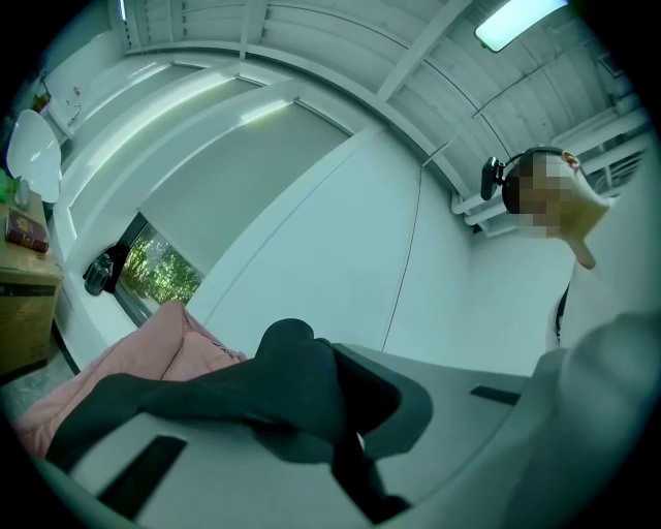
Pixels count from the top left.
### Find the depth of the surface at x=325, y=183.
~79.4 centimeters

### Compute the depth difference, the surface at x=417, y=181 minus the surface at x=225, y=203.
~37.2 centimeters

### What's the depth to the surface at x=405, y=305?
~81.2 centimeters

### Between the surface at x=405, y=305 and the surface at x=417, y=181, what's the distance?
~104.0 centimeters

### Checking: how far is the surface at x=395, y=251 from my camera right now?
~85.8 centimeters

### From the camera, how far is the surface at x=255, y=210?
~79.9 centimeters

### What is the distance between the camera and the surface at x=341, y=337?
~66.2 centimeters

